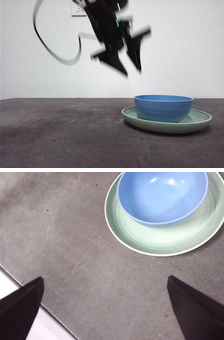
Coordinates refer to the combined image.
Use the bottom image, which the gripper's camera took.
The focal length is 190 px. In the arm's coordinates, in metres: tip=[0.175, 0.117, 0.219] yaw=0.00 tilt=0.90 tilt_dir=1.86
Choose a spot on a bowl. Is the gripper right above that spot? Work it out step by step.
Bowl: at (162, 186)
Spot straight below the gripper: (149, 314)
Error right in the picture ≈ 0.048 m
Error up in the picture ≈ 0.221 m
Picture right, in the arm's axes = (cos(yaw), sin(yaw)) = (cos(0.00), sin(0.00)) = (1.000, 0.000)
Picture up, in the arm's axes = (-sin(yaw), cos(yaw)) = (0.000, 1.000)
Move = error right × picture right + error up × picture up = 0.048 × (1.000, 0.000) + 0.221 × (0.000, 1.000) = (0.048, 0.221) m
Goal = tip + move = (0.175, 0.117) + (0.048, 0.221) = (0.223, 0.338) m
Distance to move = √(0.048² + 0.221²) = 0.226 m
Lined up (within 0.02 m)? 0.226 ≥ 0.02, so no
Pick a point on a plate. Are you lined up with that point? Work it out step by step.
Plate: at (171, 238)
Spot straight below the gripper: (149, 314)
Error right in the picture ≈ 0.048 m
Error up in the picture ≈ 0.114 m
Picture right, in the arm's axes = (cos(yaw), sin(yaw)) = (cos(0.00), sin(0.00)) = (1.000, 0.000)
Picture up, in the arm's axes = (-sin(yaw), cos(yaw)) = (0.000, 1.000)
Move = error right × picture right + error up × picture up = 0.048 × (1.000, 0.000) + 0.114 × (0.000, 1.000) = (0.048, 0.114) m
Goal = tip + move = (0.175, 0.117) + (0.048, 0.114) = (0.223, 0.231) m
Distance to move = √(0.048² + 0.114²) = 0.124 m
Lined up (within 0.02 m)? 0.124 ≥ 0.02, so no
